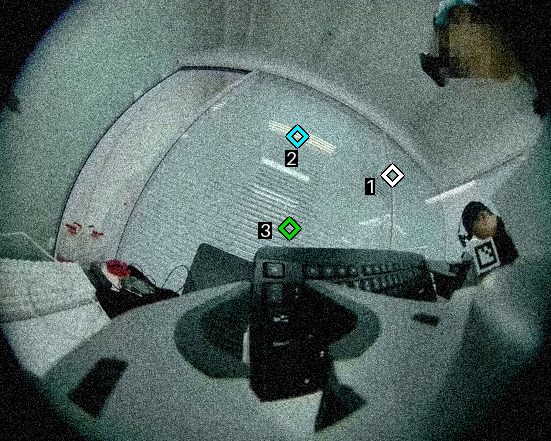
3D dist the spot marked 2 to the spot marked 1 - 0.712m
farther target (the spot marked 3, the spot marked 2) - The spot marked 2
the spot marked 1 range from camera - 0.697m
